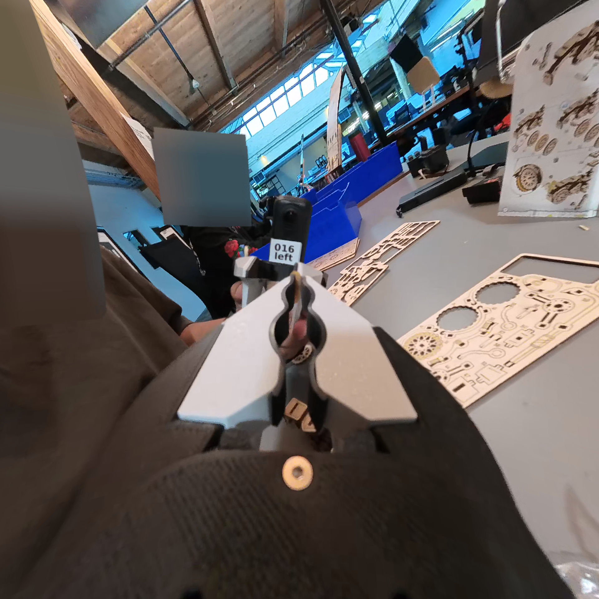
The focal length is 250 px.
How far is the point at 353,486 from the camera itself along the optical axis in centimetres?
4.8

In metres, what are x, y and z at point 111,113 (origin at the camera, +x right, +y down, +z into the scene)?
(-1.255, -1.243, 1.681)

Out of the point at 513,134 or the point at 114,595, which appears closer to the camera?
the point at 114,595

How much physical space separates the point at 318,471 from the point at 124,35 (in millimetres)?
4839

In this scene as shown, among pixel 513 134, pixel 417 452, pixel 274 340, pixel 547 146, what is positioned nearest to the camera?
pixel 417 452

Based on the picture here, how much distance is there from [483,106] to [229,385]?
8.654 feet

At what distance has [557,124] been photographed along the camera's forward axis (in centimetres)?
23.6

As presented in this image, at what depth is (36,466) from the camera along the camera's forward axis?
162 mm

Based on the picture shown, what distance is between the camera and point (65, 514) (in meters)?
0.159

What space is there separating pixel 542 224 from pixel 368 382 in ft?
1.068

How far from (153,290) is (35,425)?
234 mm

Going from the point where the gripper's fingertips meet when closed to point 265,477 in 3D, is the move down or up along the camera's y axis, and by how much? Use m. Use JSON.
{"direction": "down", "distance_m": 0.049}

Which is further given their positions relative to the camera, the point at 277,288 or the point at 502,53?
the point at 502,53

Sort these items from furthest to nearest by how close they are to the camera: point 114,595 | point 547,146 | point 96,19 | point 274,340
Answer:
point 96,19, point 547,146, point 274,340, point 114,595

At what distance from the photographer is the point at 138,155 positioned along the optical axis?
1.770 meters

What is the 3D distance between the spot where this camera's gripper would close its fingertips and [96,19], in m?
2.917

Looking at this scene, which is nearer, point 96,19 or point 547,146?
point 547,146

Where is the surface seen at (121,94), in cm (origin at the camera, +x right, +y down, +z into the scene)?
(-264.8, -304.7, 373.3)

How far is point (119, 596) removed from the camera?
0.037 m

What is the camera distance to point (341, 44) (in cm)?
139.6

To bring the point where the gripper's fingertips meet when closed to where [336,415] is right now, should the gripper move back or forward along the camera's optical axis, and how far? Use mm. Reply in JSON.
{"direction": "back", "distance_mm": 83}

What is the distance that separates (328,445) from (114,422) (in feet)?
0.572

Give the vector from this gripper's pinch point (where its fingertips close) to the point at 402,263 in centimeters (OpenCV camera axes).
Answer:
(15.3, -3.9, 22.2)

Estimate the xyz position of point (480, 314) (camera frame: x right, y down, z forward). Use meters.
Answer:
(0.157, 0.013, 0.217)

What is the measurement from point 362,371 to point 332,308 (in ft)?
0.111

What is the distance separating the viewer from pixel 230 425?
63mm

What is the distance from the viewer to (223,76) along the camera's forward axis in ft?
16.364
